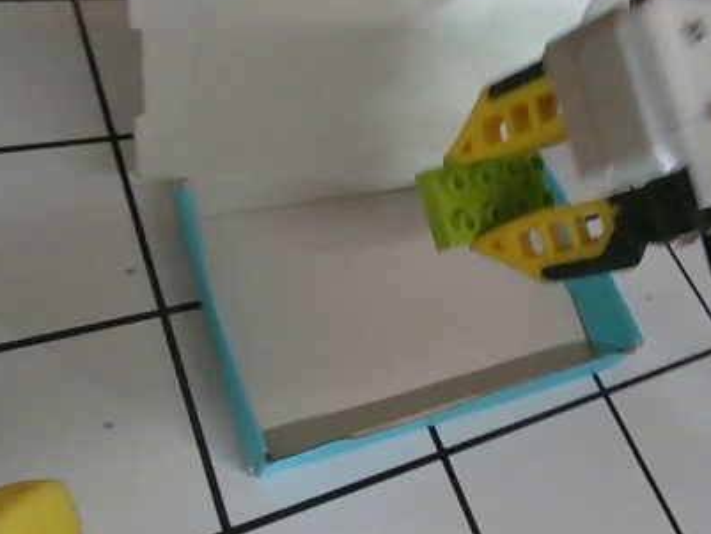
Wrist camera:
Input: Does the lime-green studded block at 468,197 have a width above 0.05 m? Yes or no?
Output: No.
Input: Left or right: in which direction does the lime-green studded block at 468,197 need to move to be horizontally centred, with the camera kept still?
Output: Left.
